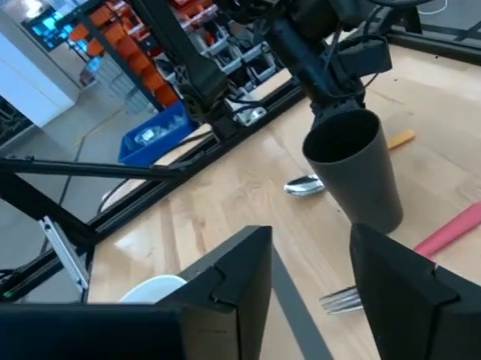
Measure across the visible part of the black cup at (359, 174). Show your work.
True span ≈ 6.5 cm
Edges: (325, 184), (391, 165)
Span in pixels = √((391 − 325)² + (184 − 165)²) = 69 px
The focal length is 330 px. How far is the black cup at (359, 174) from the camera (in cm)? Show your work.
Depth = focal length × true span ÷ span in pixels = 330 × 6.5 ÷ 69 = 31.1 cm
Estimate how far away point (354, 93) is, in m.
0.39
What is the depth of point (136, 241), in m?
0.60
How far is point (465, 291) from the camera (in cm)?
6.2
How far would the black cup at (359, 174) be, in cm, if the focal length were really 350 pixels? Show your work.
Depth = focal length × true span ÷ span in pixels = 350 × 6.5 ÷ 69 = 33.0 cm
